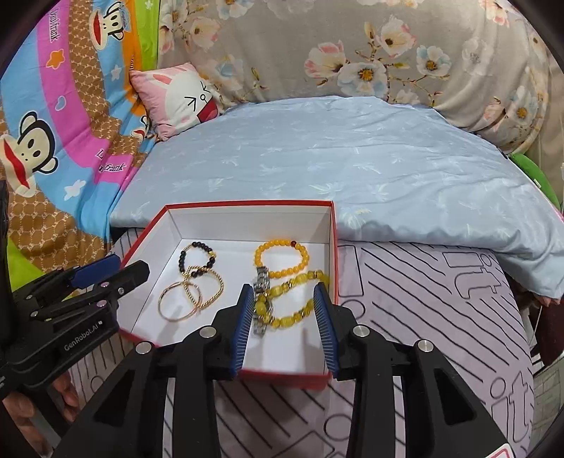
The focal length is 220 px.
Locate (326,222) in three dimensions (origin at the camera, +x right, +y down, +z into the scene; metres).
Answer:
(0.052, -0.017, 0.256)

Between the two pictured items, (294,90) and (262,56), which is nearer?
(262,56)

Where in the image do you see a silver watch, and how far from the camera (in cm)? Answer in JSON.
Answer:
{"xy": [262, 278], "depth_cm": 23.6}

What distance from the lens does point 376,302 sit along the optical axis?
208mm

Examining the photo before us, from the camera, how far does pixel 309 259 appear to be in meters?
0.263

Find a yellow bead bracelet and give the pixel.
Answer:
[300, 312]

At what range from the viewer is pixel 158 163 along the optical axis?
0.489m

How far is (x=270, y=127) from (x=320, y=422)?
2.202ft

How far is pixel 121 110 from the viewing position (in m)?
0.501

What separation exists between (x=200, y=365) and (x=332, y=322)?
54 mm

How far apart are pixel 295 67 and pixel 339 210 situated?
0.824 m

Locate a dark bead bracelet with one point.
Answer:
(182,259)

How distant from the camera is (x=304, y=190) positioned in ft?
1.034

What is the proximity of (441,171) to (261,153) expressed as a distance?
0.381m

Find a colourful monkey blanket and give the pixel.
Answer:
[53,123]

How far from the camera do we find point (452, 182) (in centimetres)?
31.6

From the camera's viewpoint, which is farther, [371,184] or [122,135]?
[122,135]

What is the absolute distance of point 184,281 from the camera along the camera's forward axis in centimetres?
25.1

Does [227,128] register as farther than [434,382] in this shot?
Yes

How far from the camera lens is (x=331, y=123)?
0.601 metres

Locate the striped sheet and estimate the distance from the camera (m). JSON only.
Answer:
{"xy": [441, 317], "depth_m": 0.177}

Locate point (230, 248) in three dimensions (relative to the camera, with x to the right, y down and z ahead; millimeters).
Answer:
(-71, 15, 290)

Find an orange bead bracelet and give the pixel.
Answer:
(282, 243)
